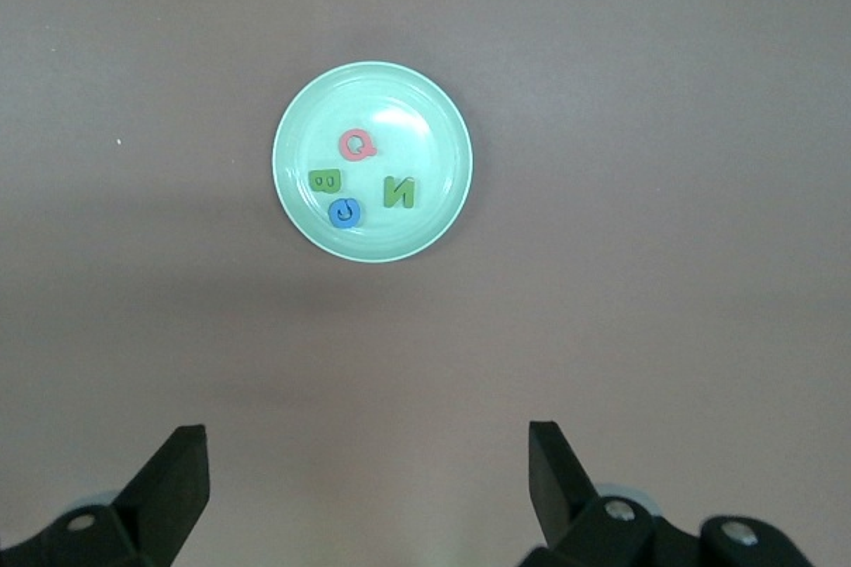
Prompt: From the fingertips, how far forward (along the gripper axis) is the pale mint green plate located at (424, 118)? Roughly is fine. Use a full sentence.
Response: Measured along the approach axis, the fingertips are short of the pale mint green plate located at (424, 118) by 40 centimeters.

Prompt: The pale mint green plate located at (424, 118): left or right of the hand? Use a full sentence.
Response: In this image, the pale mint green plate located at (424, 118) sits on the gripper's right.

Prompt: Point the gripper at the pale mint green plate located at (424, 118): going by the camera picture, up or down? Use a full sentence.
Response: To line up on the pale mint green plate located at (424, 118), the camera view shows the gripper should go up.

